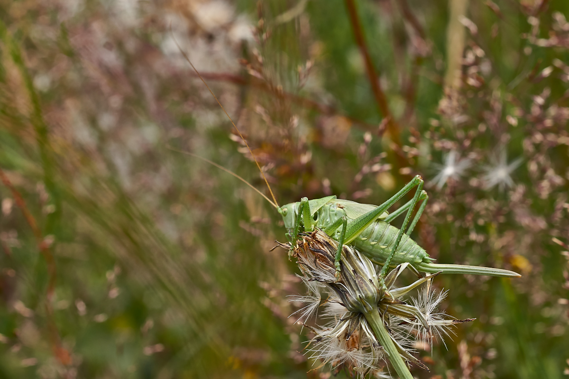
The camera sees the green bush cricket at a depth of 0.103 m.
